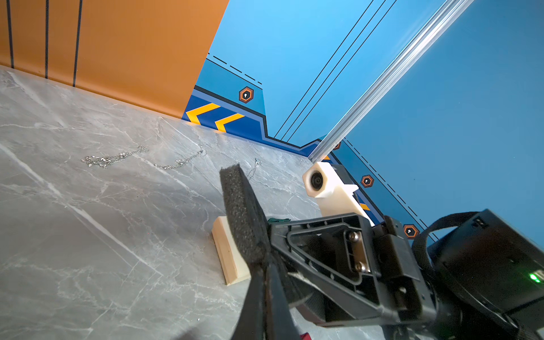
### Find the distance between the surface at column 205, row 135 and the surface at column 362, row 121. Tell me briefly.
Around 61.7 centimeters.

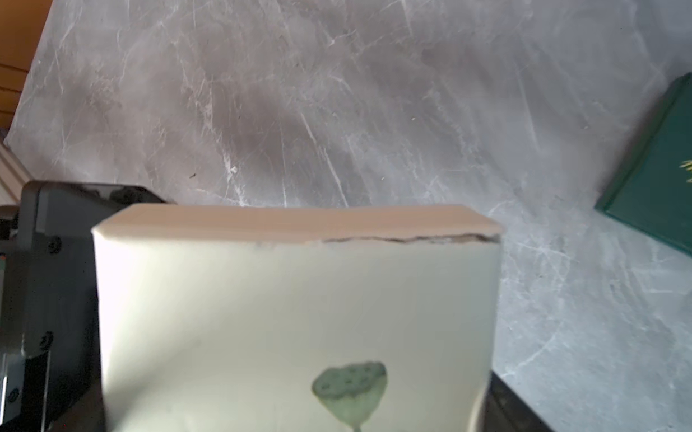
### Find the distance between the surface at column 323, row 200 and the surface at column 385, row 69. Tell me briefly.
Around 11.9 centimeters.

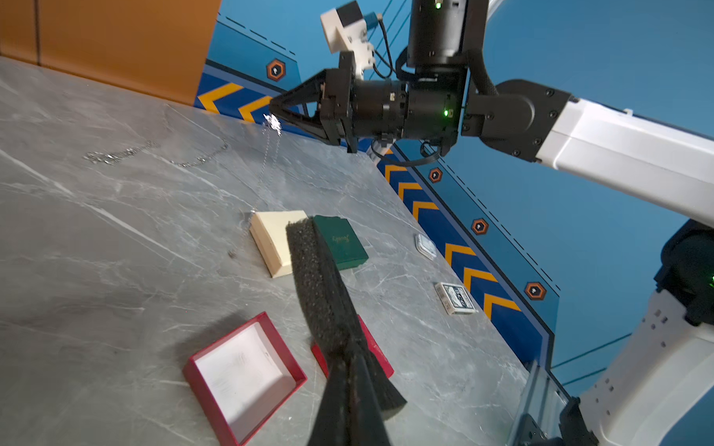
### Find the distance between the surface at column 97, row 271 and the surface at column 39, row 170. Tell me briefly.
Around 13.1 centimeters.

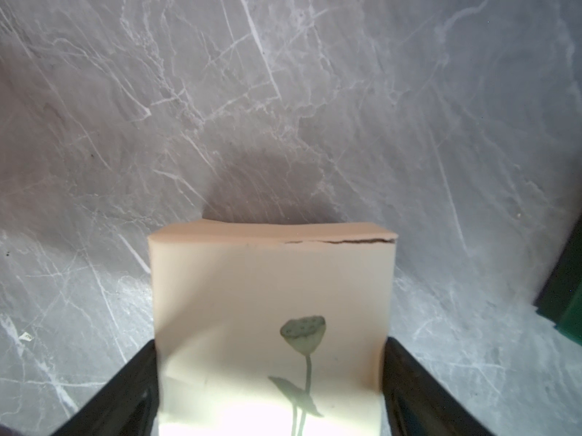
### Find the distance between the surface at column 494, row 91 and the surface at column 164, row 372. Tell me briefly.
Around 18.9 centimeters.

